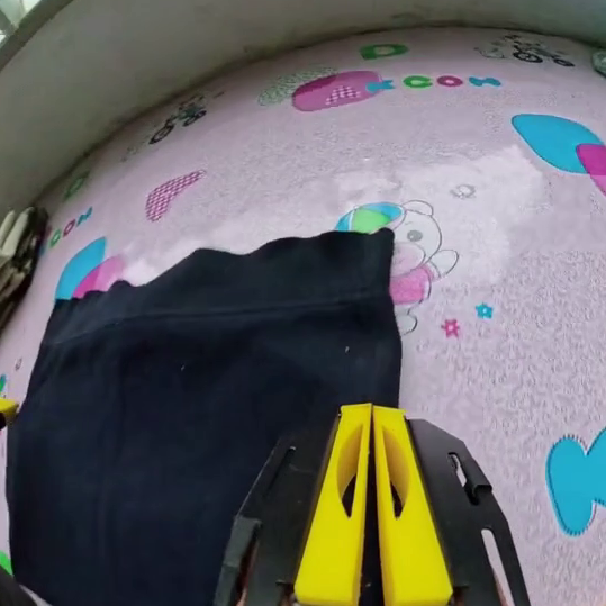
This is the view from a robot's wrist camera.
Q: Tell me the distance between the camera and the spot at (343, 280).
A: approximately 29.4 centimetres
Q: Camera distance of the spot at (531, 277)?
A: approximately 24.9 centimetres
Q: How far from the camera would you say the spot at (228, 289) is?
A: approximately 33.4 centimetres
